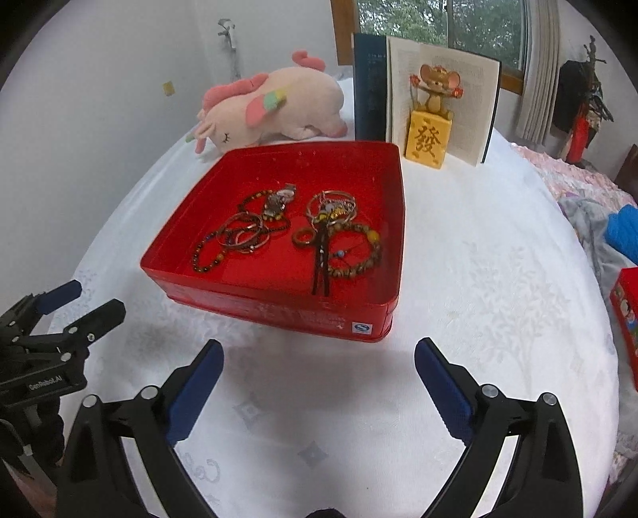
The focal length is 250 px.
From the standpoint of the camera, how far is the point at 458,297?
211mm

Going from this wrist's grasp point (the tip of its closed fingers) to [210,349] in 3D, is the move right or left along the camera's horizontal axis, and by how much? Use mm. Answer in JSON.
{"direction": "left", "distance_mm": 50}

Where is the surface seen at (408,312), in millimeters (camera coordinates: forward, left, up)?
(211, -82, -37)

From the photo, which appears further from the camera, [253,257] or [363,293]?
[253,257]

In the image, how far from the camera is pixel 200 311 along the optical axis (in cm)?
24.1

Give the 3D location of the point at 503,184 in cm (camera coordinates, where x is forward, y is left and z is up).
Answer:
(30.5, -31.0, 14.6)

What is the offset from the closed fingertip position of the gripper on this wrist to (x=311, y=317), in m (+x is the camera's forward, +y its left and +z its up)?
(0.053, 0.007, 0.002)

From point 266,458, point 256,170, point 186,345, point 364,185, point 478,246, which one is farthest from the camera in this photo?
point 256,170

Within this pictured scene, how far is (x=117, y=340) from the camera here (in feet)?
0.76

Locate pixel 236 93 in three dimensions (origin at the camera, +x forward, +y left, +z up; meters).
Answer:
(0.345, 0.152, 0.329)

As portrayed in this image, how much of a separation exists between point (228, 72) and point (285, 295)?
6.386ft

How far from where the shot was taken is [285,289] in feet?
0.80

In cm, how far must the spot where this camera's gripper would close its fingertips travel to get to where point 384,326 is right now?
6.9

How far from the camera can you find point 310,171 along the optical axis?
0.33 m

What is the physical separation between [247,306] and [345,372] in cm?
9.7

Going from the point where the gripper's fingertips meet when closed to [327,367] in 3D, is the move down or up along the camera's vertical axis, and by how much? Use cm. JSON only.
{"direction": "down", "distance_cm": 4.3}

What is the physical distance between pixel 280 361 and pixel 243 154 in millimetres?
295

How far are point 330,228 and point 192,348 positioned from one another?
0.20 metres

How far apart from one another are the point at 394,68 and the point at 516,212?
267 mm

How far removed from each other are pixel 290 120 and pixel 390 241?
31.6 cm

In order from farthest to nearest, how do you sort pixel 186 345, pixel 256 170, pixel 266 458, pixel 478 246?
1. pixel 256 170
2. pixel 478 246
3. pixel 186 345
4. pixel 266 458

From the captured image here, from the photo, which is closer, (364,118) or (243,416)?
(243,416)

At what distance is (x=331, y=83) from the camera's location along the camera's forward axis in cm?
35.6

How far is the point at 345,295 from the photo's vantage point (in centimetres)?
22.9

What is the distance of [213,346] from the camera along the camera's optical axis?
0.10 metres

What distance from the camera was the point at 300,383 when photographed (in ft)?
0.62
